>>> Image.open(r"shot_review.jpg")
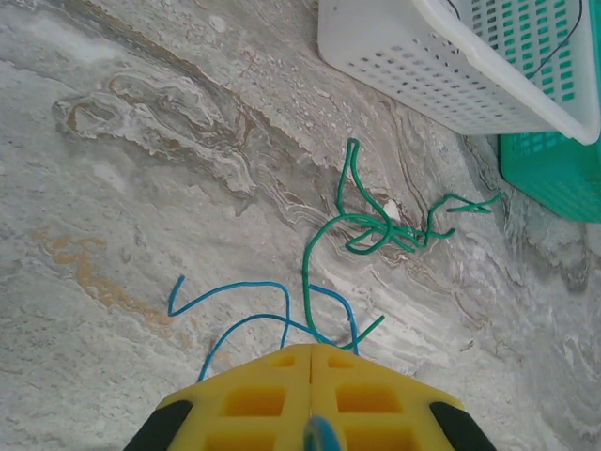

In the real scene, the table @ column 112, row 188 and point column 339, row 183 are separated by 14.4 cm, point to point.
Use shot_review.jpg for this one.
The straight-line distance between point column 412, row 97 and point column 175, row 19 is 18.0 cm.
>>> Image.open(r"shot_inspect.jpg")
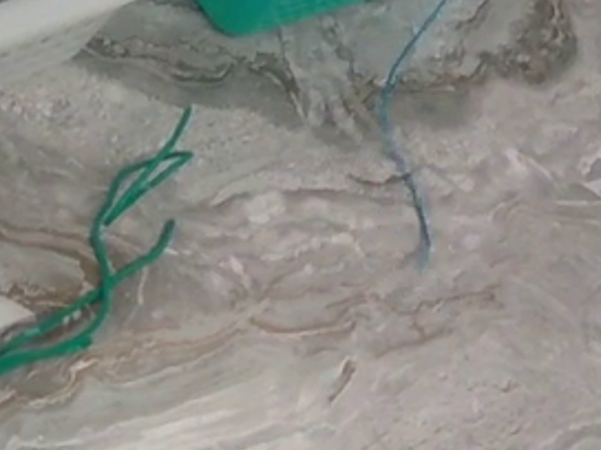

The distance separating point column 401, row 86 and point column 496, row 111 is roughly 6.6 cm.
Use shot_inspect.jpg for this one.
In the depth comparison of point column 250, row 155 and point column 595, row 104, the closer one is point column 250, row 155.
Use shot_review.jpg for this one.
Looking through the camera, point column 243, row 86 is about 22.5 cm away.
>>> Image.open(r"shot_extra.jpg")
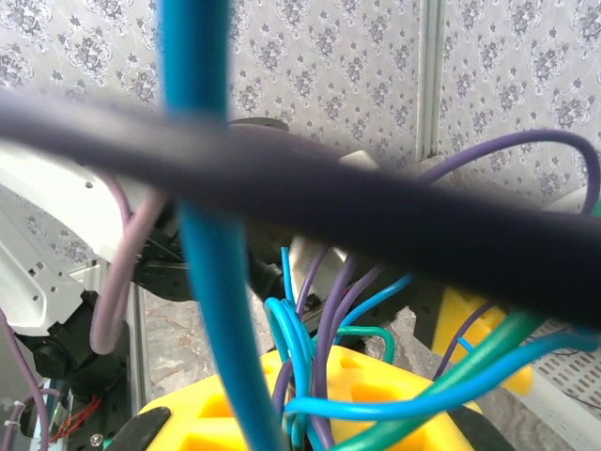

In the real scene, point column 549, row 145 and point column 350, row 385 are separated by 71.3 cm, point to point.
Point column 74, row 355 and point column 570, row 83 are 77.8 cm apart.
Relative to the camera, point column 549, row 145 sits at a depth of 62.4 cm.
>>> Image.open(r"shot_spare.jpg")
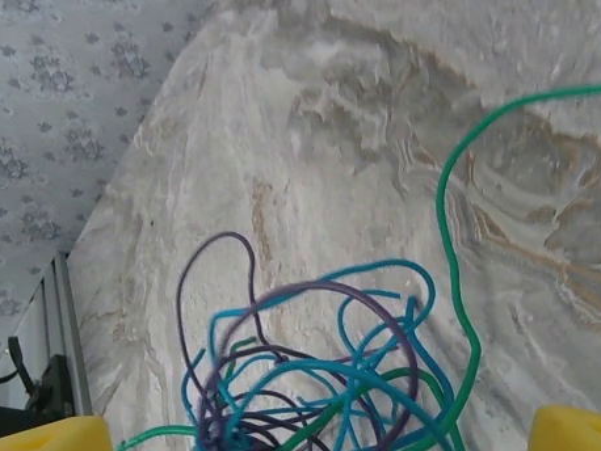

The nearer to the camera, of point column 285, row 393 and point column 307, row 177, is point column 285, row 393.
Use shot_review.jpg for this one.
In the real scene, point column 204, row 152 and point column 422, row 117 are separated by 22.1 cm, point to point.
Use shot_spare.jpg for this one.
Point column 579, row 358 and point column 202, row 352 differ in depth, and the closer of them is point column 579, row 358.
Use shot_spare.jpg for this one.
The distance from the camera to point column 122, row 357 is 38.2 cm.
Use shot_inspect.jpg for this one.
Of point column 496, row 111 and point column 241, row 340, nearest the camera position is point column 241, row 340.
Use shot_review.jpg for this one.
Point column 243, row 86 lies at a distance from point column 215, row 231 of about 9.2 cm.
